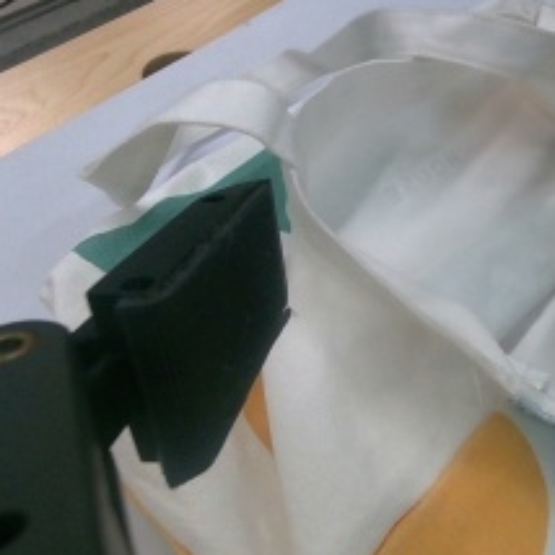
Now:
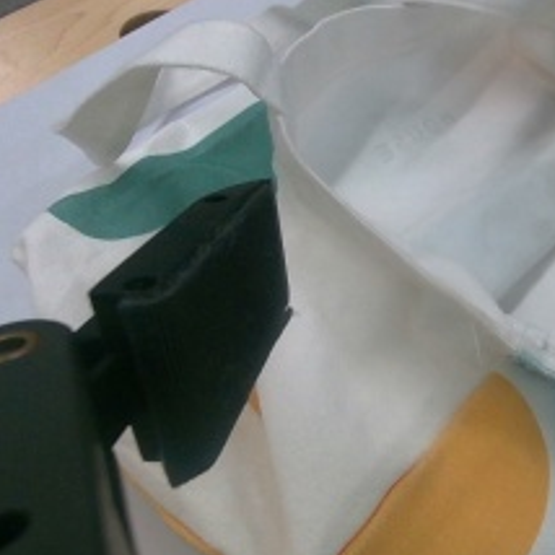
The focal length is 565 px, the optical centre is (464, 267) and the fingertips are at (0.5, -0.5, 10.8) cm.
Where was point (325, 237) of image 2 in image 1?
[333, 278]
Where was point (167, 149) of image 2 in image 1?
[185, 190]
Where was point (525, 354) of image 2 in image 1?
[524, 398]
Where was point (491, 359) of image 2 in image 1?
[492, 401]
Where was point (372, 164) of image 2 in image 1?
[380, 207]
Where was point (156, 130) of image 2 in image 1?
[176, 172]
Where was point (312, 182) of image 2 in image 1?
[320, 230]
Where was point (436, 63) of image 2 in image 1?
[446, 109]
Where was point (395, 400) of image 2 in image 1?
[400, 439]
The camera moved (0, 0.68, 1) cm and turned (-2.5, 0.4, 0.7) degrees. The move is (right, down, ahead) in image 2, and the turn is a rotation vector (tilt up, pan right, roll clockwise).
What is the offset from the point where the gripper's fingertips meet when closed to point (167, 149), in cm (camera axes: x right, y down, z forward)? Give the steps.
Match in image 1: (185, 190)
Lens distortion: small
Without the rotation = (185, 190) rotated by (2.5, -0.4, -0.7) degrees = (177, 168)
Parallax in y = 168 - 149 = 19 px
Pixels from centre = 168 - 267 = -99 px
Depth = (focal length · move down - pixels from centre · move ahead) / parallax = (565 · 0.68 - (-99) · 1) / 19 = (384.2 - (-99)) / 19 = 483.2 / 19 = 25.4 cm
Right of the camera ≈ -13.5 cm
Down from the camera ≈ -5.4 cm
Offset = (right, down, depth) - fingertips = (-13.5, -5.4, 25.4) - (0.5, -0.5, 10.8) = (-14.0, -4.9, 14.6) cm
Between the fingers? no
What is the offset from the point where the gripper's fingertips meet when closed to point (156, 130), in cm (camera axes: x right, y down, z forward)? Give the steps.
Match in image 1: (176, 172)
Lens distortion: small
Without the rotation = (176, 172) rotated by (2.5, -0.4, -0.7) degrees = (167, 150)
Parallax in y = 150 - 130 = 20 px
Pixels from centre = 150 - 267 = -117 px
Depth = (focal length · move down - pixels from centre · move ahead) / parallax = (565 · 0.68 - (-117) · 1) / 20 = (384.2 - (-117)) / 20 = 501.2 / 20 = 25.1 cm
Right of the camera = (x - centre x) · depth / focal length = (156 - 464) · 25.1 / 565 = -13.7 cm
Down from the camera = (y - centre y) · depth / focal length = (130 - 267) · 25.1 / 565 = -6.1 cm
Offset = (right, down, depth) - fingertips = (-13.7, -6.1, 25.1) - (0.5, -0.5, 10.8) = (-14.2, -5.6, 14.3) cm
Between the fingers? no
